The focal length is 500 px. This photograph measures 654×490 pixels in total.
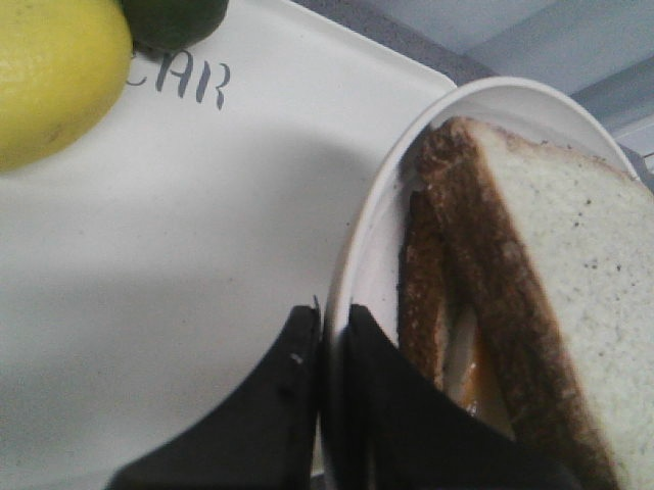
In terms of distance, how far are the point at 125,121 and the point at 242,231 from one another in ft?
0.248

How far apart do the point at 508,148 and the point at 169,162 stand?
0.159 m

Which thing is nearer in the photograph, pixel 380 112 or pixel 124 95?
pixel 124 95

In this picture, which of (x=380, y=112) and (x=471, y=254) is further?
(x=380, y=112)

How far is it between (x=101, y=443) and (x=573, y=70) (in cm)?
59.7

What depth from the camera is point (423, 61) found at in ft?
1.453

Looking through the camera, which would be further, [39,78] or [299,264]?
[299,264]

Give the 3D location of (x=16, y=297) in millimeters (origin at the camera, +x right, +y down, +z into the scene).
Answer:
(-113, 27, 184)

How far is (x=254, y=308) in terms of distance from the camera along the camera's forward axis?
248 mm

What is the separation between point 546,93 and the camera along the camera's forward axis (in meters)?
0.188

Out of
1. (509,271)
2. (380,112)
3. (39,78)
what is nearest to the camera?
(509,271)

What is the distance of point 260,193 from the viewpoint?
0.274 meters

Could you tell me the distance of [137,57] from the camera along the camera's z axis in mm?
250

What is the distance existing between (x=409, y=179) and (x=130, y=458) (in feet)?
0.487

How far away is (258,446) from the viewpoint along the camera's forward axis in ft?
0.207

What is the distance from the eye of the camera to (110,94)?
0.188 meters

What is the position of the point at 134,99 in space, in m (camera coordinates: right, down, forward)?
(-0.092, -0.059, 0.241)

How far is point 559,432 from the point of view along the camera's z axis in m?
0.118

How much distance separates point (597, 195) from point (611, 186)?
0.014m

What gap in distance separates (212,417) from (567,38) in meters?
0.595

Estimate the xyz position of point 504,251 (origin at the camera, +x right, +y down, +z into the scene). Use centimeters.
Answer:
(4.6, 0.8, 13.1)

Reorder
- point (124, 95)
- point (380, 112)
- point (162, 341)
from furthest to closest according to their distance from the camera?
point (380, 112)
point (124, 95)
point (162, 341)

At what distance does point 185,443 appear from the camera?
0.212 feet
